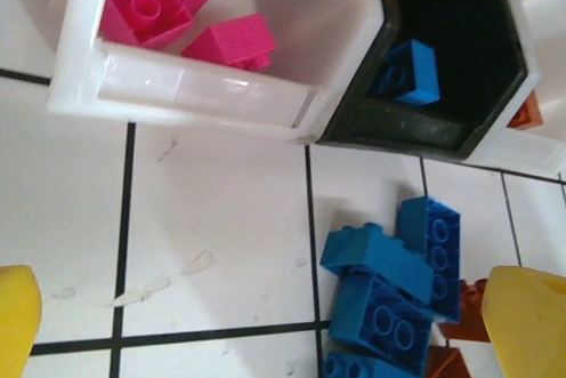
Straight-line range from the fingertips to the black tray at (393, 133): 16.6 cm.
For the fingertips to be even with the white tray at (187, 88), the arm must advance 9.4 cm.
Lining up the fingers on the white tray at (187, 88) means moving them 2.7 cm to the left and 0.7 cm up.
